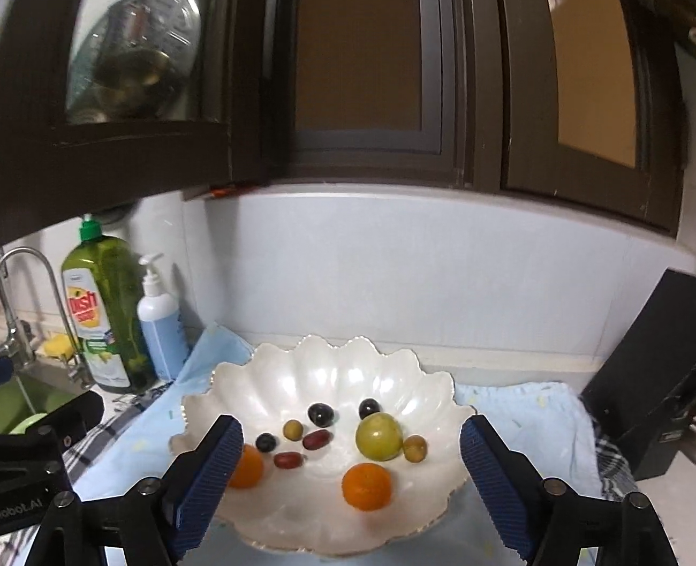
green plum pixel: x=378, y=437
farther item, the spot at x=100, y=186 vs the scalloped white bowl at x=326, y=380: scalloped white bowl at x=326, y=380
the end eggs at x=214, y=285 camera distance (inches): no end eggs in view
